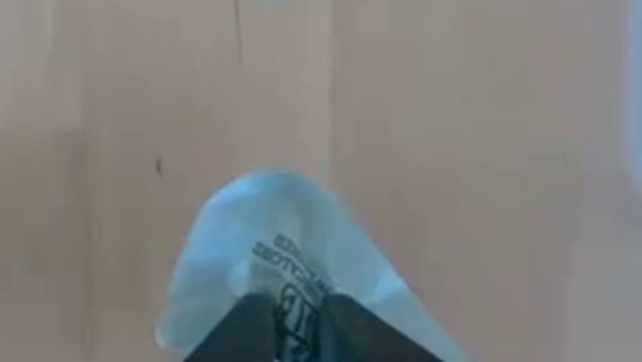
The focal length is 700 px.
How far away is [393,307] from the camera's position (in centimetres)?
13.4

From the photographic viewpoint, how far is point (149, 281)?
0.433 ft

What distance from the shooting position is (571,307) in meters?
0.15

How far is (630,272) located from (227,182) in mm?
82

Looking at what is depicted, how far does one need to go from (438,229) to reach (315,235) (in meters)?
0.03

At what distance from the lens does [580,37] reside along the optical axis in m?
0.14

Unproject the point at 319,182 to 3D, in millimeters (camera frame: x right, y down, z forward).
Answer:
(-1, 0, 136)

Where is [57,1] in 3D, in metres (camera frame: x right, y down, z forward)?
(-0.048, -0.033, 0.125)

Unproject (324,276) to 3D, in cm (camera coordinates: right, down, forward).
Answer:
(0.0, 1.7, 12.8)

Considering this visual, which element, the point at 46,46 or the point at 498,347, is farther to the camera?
the point at 498,347

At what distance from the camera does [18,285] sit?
0.418 ft

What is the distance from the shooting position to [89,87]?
0.417 feet

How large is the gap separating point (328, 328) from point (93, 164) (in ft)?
0.20

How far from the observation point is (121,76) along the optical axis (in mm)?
128

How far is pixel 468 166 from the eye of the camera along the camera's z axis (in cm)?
14.1

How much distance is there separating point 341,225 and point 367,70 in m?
0.03

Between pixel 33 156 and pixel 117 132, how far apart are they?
0.65 inches

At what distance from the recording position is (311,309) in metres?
0.12

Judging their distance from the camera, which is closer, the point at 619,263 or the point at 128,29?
the point at 128,29
